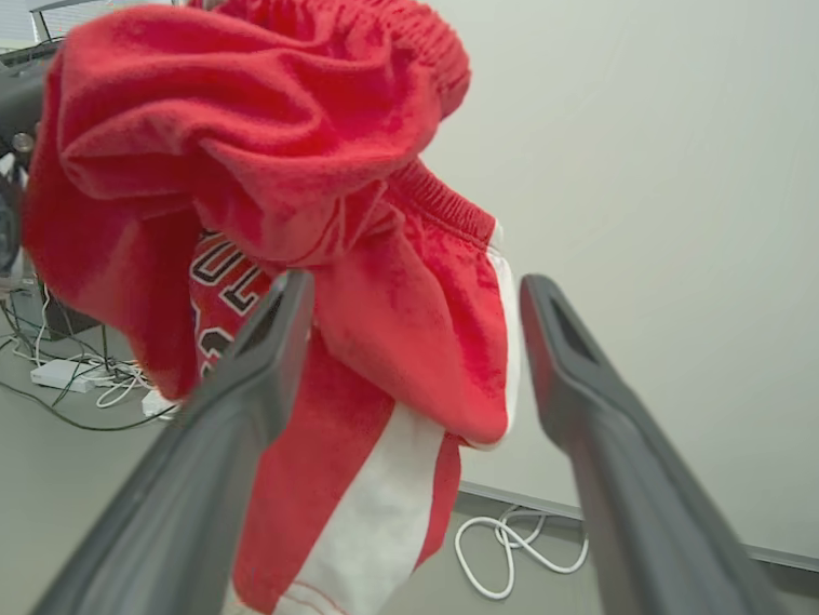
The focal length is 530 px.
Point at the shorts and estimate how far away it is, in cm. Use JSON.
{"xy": [274, 199], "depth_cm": 9.8}
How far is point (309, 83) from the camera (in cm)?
10.8
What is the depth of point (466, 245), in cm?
16.2
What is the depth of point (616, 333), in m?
0.692
